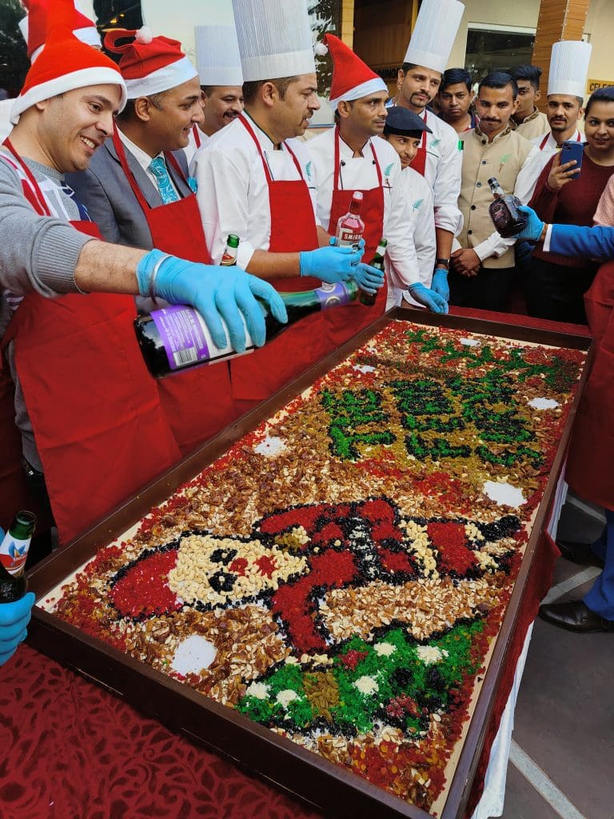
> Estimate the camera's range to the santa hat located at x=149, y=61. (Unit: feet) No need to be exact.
about 6 feet
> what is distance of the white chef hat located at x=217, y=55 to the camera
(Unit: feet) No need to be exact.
about 9 feet
